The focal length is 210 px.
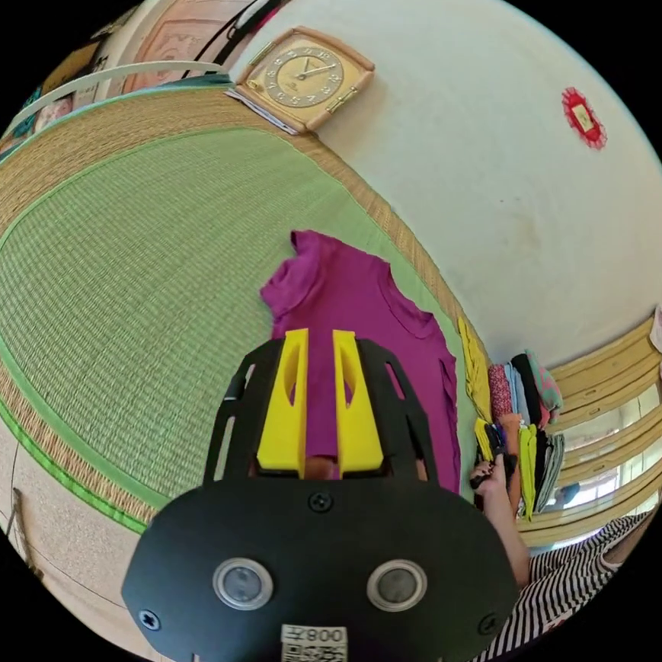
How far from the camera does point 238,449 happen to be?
61 mm

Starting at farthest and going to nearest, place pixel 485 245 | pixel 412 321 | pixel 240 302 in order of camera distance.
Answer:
pixel 485 245 > pixel 412 321 > pixel 240 302

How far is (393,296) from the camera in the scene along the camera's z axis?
1.565ft

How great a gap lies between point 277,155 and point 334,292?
14.73 inches

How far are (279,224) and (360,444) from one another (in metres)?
0.34

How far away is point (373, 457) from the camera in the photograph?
6.1 centimetres

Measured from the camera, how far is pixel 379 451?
0.06 metres

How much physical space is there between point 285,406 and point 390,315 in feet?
1.31

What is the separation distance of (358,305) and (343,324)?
0.221 ft

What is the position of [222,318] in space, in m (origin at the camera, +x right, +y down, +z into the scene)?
(-0.111, -0.014, 0.202)

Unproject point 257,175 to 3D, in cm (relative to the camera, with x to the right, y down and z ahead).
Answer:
(-13.1, -28.6, 31.8)

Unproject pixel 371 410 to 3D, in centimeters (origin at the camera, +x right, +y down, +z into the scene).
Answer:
(1.6, 3.0, 7.8)

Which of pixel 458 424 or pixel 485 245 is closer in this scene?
pixel 458 424

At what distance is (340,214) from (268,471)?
0.51 metres

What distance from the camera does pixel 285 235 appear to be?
1.017ft

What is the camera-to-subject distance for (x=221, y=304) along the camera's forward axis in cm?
20.6

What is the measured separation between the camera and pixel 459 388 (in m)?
0.64

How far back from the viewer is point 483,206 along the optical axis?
63.4 centimetres

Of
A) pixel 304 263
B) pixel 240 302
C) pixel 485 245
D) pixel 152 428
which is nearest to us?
pixel 152 428

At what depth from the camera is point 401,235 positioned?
72.4cm

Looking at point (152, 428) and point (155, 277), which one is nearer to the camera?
point (152, 428)

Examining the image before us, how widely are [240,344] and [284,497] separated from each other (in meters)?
0.18

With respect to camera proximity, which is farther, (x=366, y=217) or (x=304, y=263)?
(x=366, y=217)
